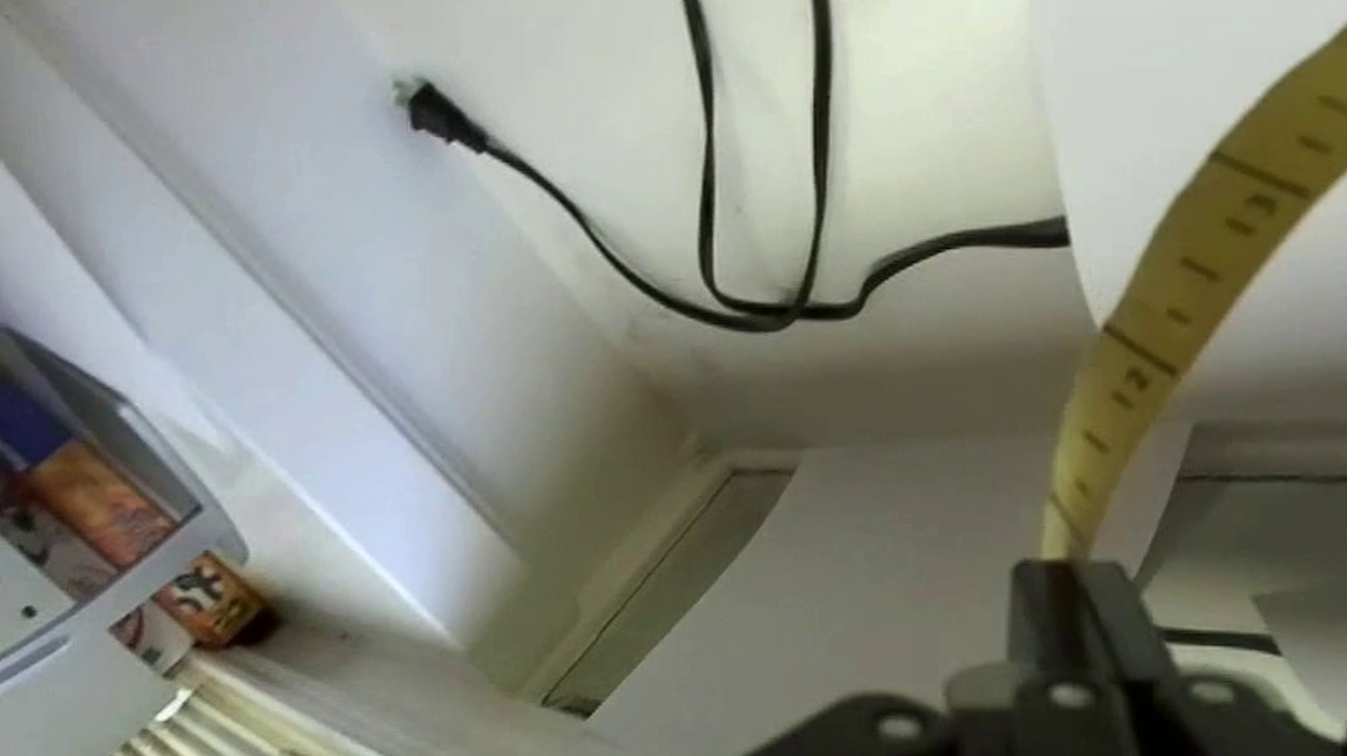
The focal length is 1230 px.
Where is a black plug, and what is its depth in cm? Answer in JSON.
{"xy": [440, 119], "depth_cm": 68.2}
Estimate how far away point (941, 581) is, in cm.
57.3
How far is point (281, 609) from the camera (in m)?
1.03
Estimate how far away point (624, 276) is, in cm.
70.6
